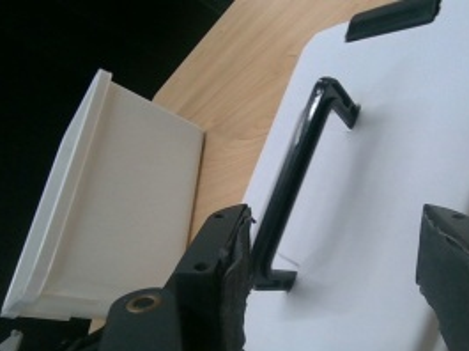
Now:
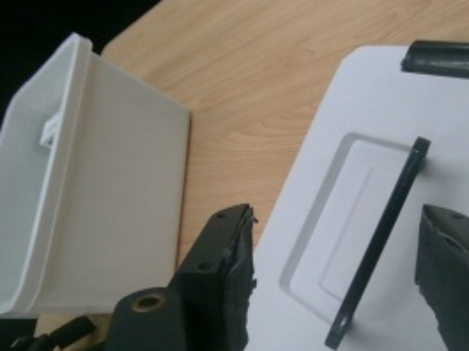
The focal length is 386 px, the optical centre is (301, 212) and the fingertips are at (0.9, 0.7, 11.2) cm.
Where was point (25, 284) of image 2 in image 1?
[36, 269]
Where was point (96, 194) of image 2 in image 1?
[108, 195]
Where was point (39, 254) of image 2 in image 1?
[51, 242]
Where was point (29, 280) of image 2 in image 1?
[39, 266]
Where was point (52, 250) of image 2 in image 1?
[63, 242]
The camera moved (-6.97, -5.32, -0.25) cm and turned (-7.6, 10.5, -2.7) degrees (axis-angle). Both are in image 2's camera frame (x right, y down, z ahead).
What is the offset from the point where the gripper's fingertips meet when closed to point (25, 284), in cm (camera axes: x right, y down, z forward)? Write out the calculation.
Same point in image 1: (36, 269)
Lens distortion: small
Without the rotation = (36, 269) rotated by (7.6, -10.5, 2.7) degrees = (-83, 206)
Disparity in x = -83 − 25 = -108 px
Pixels from centre = -83 − 301 = -384 px
Depth = (focal length × move right − pixels from centre × move ahead) / disparity = (386 × (-6.97) − (-384) × (-0.25)) / (-108) = (-2690.42 − 96) / (-108) = -2786.42 / (-108) = 25.8 cm
Right of the camera ≈ -18.7 cm
Down from the camera ≈ 4.9 cm
From the fingertips = (right, down, depth) − fingertips = (-18.7, 4.9, 25.8) − (0.9, 0.7, 11.2) = (-19.6, 4.2, 14.6) cm
Would the fingertips close on that exact spot? no
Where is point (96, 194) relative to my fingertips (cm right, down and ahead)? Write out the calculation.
Same point in image 1: (108, 195)
Lens distortion: small
Without the rotation = (108, 195) rotated by (7.6, -10.5, 2.7) degrees = (7, 125)
Disparity in x = 7 − 96 = -89 px
Pixels from centre = 7 − 301 = -294 px
Depth = (focal length × move right − pixels from centre × move ahead) / disparity = (386 × (-6.97) − (-294) × (-0.25)) / (-89) = (-2690.42 − 73.5) / (-89) = -2763.92 / (-89) = 31.1 cm
Right of the camera = (x − centre x) × depth / focal length = (96 − 301) × 31.1 / 386 = -16.5 cm
Down from the camera = (y − centre y) × depth / focal length = (194 − 212) × 31.1 / 386 = -1.5 cm
From the fingertips = (right, down, depth) − fingertips = (-16.5, -1.5, 31.1) − (0.9, 0.7, 11.2) = (-17.4, -2.2, 19.9) cm
Would the fingertips close on that exact spot? no
